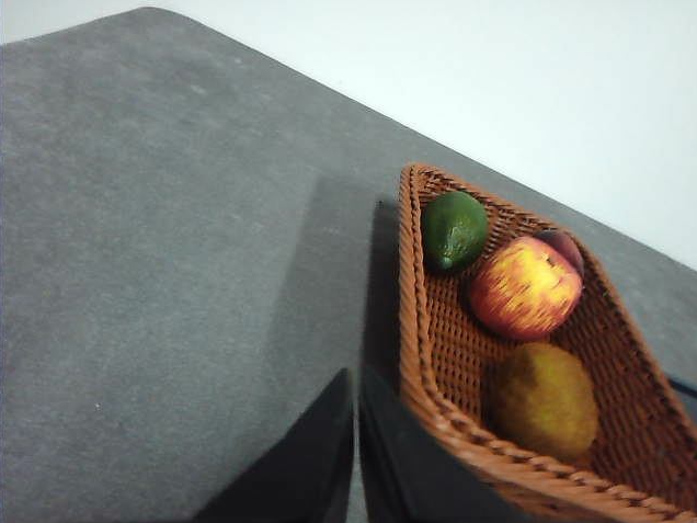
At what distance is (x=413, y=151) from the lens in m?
0.652

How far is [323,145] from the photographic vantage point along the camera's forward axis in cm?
54.2

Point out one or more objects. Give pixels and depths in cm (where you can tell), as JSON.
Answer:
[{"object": "golden-brown oval fruit", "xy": [543, 401], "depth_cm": 26.7}, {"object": "wicker basket", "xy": [436, 383]}]

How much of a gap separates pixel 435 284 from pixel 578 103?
0.448 metres

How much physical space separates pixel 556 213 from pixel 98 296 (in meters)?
0.632

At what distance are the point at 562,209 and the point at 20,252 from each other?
696 millimetres

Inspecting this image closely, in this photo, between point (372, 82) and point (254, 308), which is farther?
point (372, 82)

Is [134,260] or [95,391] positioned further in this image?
[134,260]

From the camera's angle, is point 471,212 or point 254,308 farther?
point 471,212

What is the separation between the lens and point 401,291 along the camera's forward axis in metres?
0.280

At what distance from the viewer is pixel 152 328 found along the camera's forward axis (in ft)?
0.850

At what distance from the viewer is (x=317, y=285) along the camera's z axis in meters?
0.344

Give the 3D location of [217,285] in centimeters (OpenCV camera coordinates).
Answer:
(-7.9, 1.5, 30.3)

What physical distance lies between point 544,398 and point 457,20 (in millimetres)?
533

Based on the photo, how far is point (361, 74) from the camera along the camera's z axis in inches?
26.98

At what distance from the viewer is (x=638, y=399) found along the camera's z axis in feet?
1.060

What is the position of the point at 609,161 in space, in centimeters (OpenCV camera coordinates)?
(38.3, -14.6, 72.8)

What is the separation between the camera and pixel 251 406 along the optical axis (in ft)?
0.816
